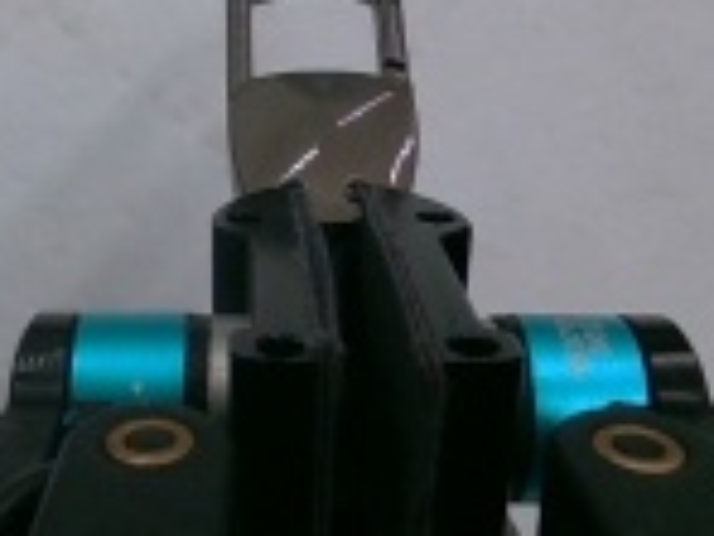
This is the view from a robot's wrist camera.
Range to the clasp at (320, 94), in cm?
14.6
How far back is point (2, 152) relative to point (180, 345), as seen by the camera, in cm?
8.2
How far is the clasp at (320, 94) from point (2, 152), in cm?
5.9
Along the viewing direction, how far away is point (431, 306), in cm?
9.0
